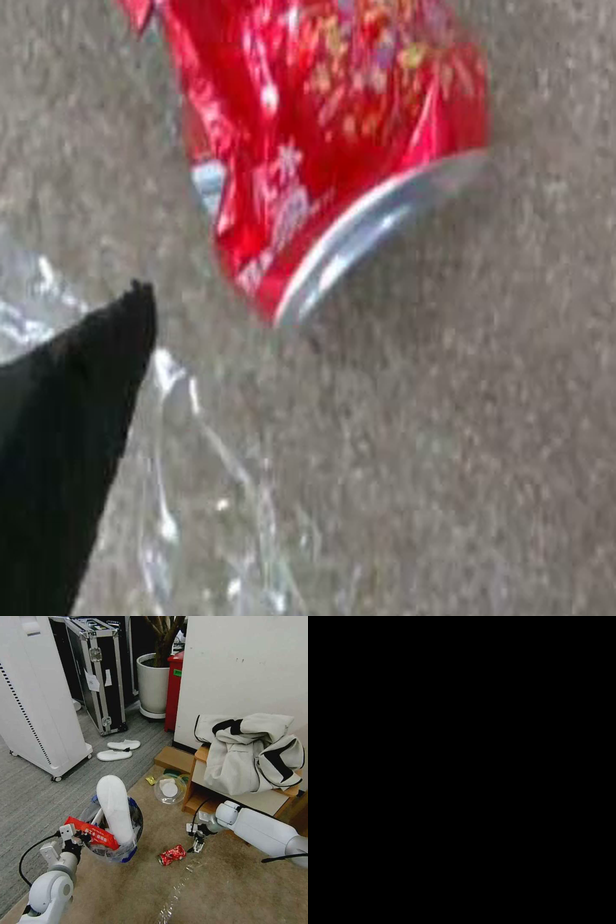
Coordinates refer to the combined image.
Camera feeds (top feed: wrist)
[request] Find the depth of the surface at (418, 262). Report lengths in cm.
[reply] 19.9 cm
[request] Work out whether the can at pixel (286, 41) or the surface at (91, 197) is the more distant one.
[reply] The surface at (91, 197)
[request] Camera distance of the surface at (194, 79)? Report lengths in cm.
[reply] 16.8 cm
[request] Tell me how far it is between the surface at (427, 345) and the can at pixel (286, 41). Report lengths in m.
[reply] 0.065 m
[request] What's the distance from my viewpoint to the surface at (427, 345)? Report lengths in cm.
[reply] 19.9 cm
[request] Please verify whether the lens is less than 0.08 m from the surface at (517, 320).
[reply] Nope
